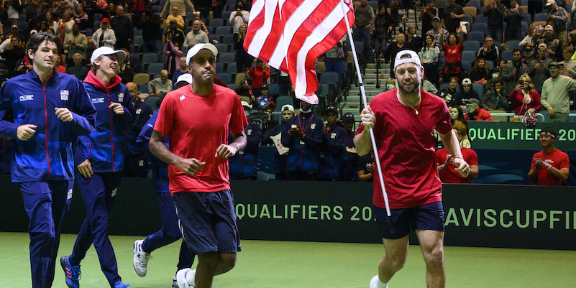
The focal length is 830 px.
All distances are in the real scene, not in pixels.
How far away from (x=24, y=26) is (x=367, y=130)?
694 inches

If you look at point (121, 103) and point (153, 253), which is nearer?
point (121, 103)

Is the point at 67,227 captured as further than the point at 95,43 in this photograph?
No

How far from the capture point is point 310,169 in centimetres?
1191

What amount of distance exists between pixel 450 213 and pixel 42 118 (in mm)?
6127

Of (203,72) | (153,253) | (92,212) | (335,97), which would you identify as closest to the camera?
(203,72)

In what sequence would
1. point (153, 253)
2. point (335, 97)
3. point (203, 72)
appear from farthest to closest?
point (335, 97), point (153, 253), point (203, 72)

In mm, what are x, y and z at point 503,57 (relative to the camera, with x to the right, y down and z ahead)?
(4438, -1798, 17470)

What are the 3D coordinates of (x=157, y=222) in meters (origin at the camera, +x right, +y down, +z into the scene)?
(-1.82, 1.09, 11.49)

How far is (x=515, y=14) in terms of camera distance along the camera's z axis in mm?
18575

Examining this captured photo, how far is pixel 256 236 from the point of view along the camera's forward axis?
11.3 metres

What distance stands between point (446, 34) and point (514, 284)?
10.1m

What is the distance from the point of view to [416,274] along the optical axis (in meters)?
8.67

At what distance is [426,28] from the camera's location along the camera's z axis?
60.5 feet

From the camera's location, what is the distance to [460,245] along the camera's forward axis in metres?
10.8

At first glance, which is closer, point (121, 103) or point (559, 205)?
point (121, 103)

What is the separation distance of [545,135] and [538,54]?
540cm

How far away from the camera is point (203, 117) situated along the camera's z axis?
18.7 ft

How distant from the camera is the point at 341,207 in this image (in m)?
11.1

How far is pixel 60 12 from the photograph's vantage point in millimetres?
20375

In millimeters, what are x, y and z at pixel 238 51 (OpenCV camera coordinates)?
(-1055, -1969, 17633)

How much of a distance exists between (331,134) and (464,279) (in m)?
3.82

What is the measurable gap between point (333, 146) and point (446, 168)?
66.5 inches
